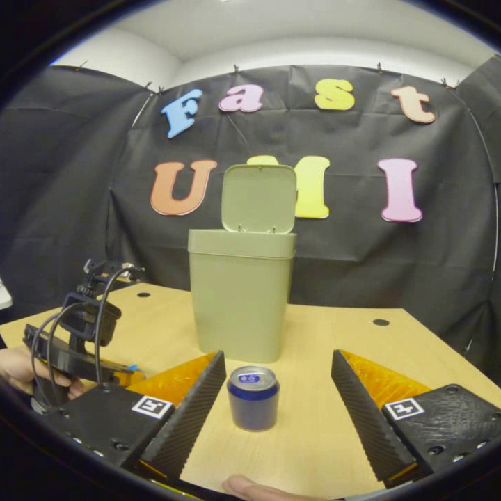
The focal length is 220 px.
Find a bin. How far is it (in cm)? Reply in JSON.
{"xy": [242, 299], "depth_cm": 40.3}
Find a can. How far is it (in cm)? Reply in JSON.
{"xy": [252, 396], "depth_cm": 19.6}
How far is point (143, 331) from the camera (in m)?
0.480
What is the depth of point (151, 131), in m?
0.875
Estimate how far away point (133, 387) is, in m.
0.077
